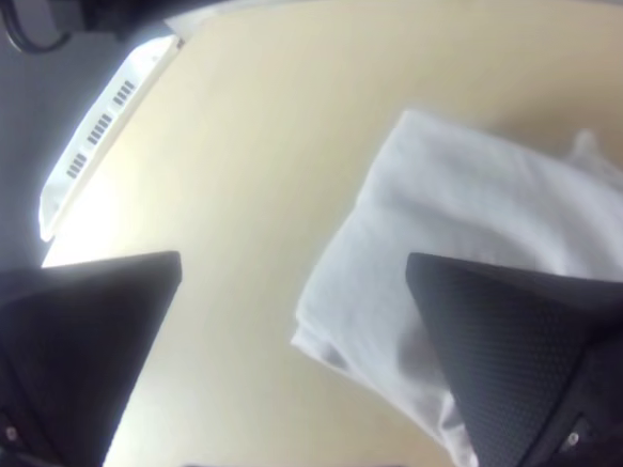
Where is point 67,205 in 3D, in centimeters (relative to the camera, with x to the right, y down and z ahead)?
(-50.8, -3.7, 64.7)

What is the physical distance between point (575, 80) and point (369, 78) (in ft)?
0.670

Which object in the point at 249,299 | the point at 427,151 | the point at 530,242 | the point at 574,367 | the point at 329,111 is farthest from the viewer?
the point at 329,111

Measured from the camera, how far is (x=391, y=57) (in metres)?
0.339

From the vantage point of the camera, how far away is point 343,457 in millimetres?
220

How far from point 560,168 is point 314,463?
243 mm

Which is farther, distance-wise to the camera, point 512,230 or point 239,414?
point 239,414

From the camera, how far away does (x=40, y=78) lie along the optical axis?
38.48 inches

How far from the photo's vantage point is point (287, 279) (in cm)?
29.9

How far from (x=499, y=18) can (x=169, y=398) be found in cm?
49.2

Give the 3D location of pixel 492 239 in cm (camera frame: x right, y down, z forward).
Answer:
(9.0, 0.6, 16.8)

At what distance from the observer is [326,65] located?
0.387m

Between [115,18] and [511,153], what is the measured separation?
0.216 meters

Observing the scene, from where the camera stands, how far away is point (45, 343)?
48mm

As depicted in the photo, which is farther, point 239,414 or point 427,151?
point 239,414

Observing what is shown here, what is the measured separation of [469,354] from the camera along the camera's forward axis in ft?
0.255

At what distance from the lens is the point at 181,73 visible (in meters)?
0.609

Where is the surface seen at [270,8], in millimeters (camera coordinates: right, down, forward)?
(-67, -376, 530)

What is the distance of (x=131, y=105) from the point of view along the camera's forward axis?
662 millimetres

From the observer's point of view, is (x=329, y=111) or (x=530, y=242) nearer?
(x=530, y=242)

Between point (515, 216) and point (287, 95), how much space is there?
30.8cm

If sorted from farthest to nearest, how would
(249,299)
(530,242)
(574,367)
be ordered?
(249,299) → (530,242) → (574,367)

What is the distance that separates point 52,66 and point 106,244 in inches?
40.19
